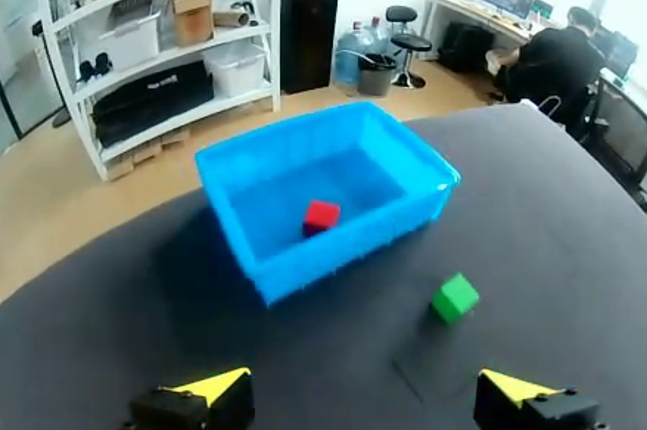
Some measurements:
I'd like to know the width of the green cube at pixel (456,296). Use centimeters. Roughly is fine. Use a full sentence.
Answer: The physical width of the green cube at pixel (456,296) comes out to 5 centimetres.
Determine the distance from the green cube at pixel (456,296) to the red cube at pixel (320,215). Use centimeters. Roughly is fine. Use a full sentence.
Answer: The direct distance between the green cube at pixel (456,296) and the red cube at pixel (320,215) works out to 15 centimetres.
